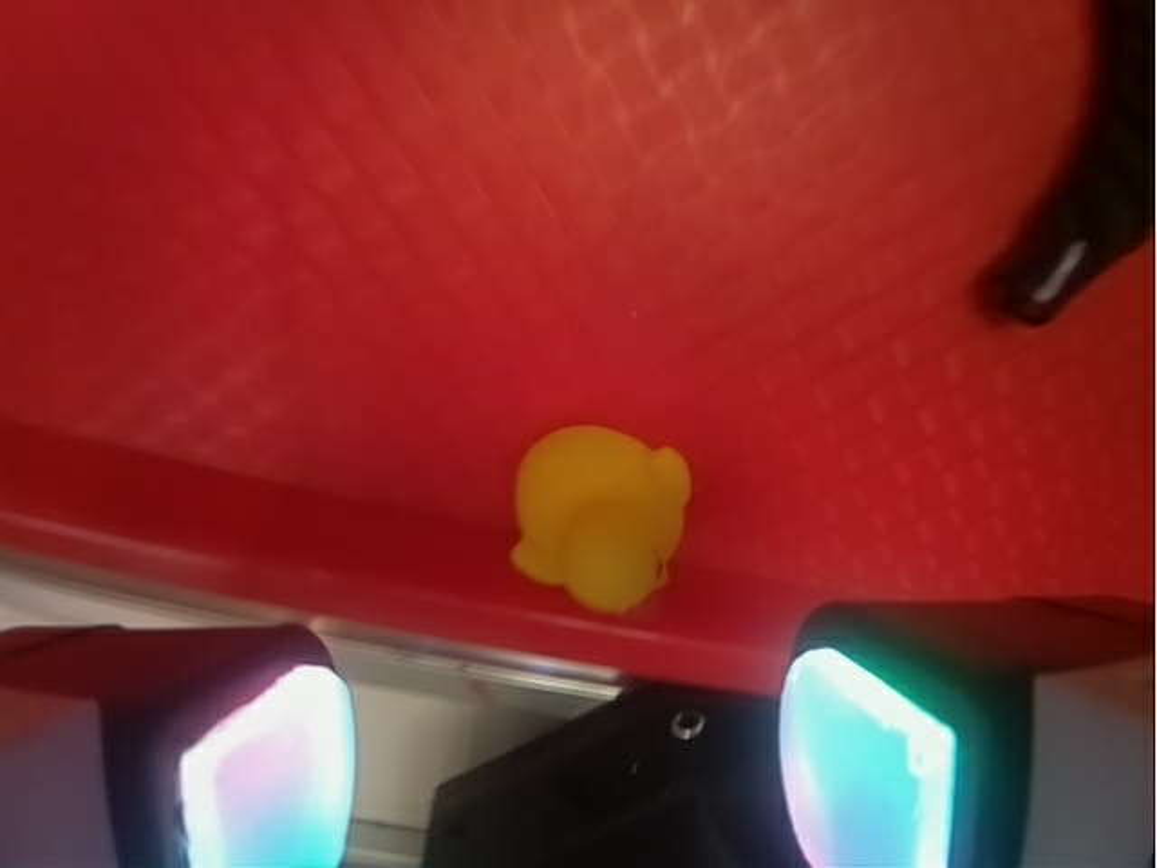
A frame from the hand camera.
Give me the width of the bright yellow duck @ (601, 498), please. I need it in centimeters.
Just about 3.0 centimeters.
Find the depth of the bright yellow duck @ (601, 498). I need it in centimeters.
That's 10.1 centimeters.
